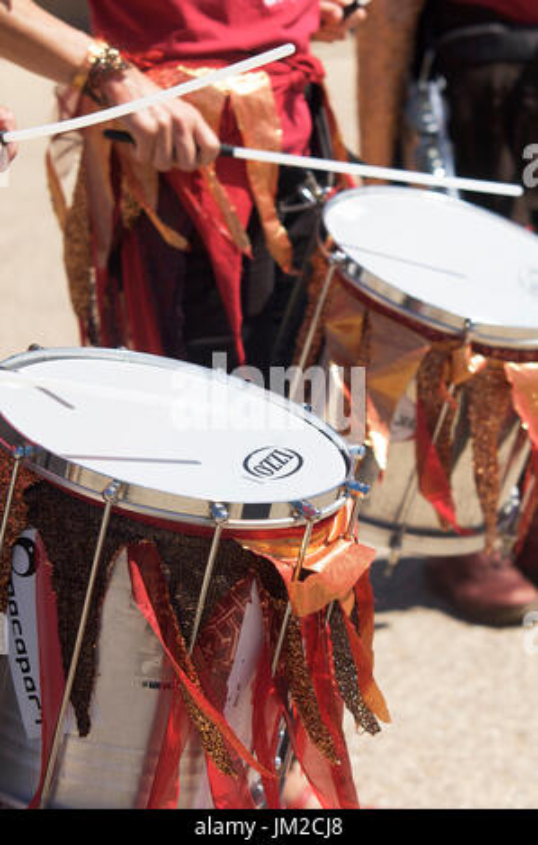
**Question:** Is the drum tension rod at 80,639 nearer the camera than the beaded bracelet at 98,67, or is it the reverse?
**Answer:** The drum tension rod

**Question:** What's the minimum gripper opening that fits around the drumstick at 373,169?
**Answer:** 0.01 metres

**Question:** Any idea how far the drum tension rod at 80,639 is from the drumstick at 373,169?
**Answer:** 0.62 metres

